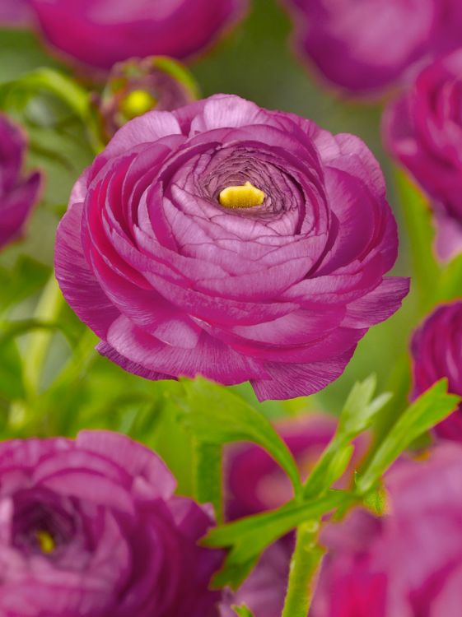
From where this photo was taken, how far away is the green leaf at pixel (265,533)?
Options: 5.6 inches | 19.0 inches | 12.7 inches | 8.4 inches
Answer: 12.7 inches
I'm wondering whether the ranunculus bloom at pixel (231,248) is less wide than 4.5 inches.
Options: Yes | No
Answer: Yes
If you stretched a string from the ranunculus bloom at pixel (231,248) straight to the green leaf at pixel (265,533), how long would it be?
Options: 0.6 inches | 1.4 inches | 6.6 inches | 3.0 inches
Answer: 3.0 inches
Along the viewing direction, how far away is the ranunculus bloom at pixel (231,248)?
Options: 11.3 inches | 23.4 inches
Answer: 11.3 inches
